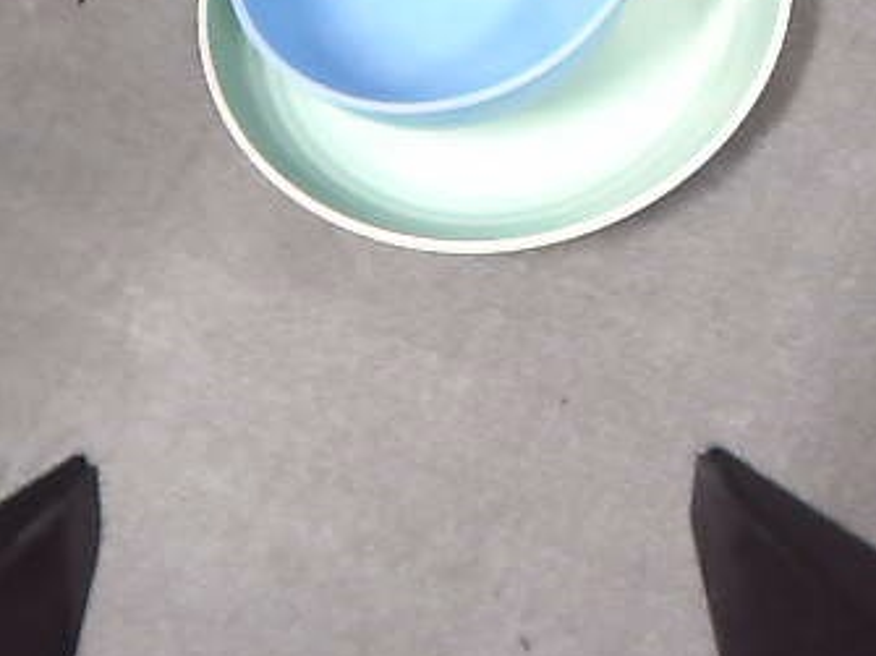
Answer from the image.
- the green plate near (x=558, y=160) distance from fingertips: 27.7 cm
